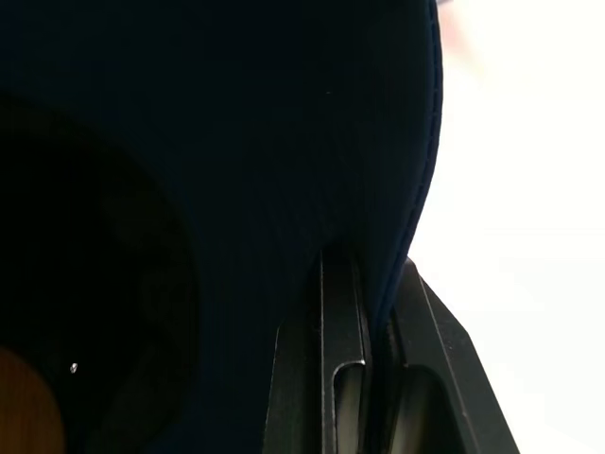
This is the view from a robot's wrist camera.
Please tell me the depth of point (336, 283) as seen from the camera.
2.7in
distance from camera to point (331, 329)?
2.5in
Give the depth of point (405, 395) relative to the camera.
2.4in
how far is it point (331, 329) to point (421, 352)
0.6in
